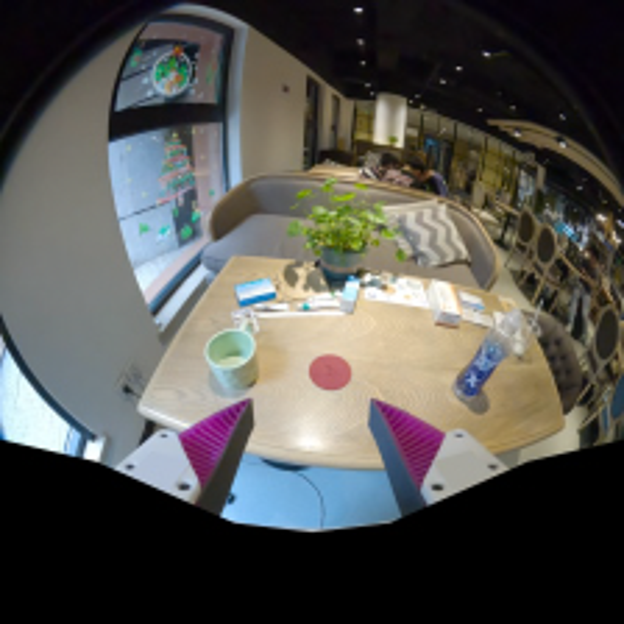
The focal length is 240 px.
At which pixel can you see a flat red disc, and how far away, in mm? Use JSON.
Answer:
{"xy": [330, 371], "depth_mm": 511}

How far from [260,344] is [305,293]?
0.697 feet

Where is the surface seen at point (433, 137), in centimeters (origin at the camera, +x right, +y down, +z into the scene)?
(308.9, -446.1, 445.8)

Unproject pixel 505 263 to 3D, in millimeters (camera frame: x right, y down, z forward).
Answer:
(2924, -722, 2769)

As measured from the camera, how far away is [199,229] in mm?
1534

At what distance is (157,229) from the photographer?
1.115m

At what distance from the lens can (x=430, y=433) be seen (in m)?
0.098

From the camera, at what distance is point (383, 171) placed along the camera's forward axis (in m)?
2.013

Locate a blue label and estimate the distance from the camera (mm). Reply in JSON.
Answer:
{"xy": [483, 366], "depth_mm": 402}

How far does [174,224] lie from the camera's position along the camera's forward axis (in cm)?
124.7

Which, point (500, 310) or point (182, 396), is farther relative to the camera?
point (500, 310)

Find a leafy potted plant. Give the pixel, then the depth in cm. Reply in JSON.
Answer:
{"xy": [341, 238], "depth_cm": 63.2}

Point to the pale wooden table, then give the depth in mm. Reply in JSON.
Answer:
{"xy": [391, 377], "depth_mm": 505}

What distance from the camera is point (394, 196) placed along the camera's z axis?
1.484 metres

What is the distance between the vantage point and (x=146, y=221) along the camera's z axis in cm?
100.4

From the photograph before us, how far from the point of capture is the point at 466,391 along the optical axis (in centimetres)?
44.9

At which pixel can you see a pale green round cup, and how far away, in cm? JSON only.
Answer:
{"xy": [232, 355], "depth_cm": 50.7}

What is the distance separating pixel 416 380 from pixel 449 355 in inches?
5.52

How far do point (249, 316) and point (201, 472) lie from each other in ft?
1.869

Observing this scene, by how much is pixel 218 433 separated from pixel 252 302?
0.571 m

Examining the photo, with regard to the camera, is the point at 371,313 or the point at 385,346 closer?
the point at 385,346

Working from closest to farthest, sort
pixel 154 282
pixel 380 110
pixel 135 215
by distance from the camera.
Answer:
pixel 135 215 < pixel 154 282 < pixel 380 110
